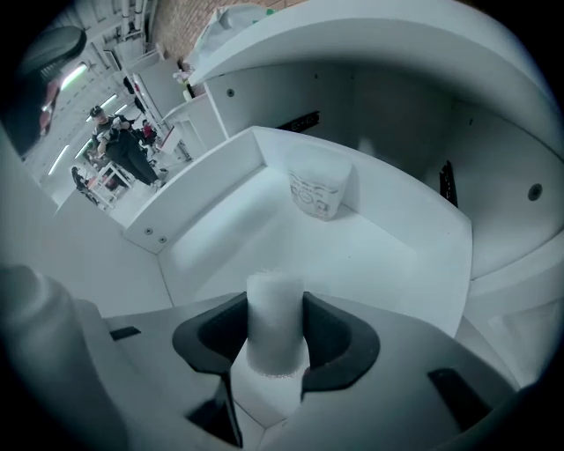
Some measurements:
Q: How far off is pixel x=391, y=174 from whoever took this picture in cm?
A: Its depth is about 11.9cm.
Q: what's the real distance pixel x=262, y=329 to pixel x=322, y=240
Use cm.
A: Straight line: 13.3cm.
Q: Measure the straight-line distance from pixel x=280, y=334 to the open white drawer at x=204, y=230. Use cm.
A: Approximately 20.1cm.
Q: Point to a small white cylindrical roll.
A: x=275, y=303
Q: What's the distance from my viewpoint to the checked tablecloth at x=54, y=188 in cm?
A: I don't see a checked tablecloth.
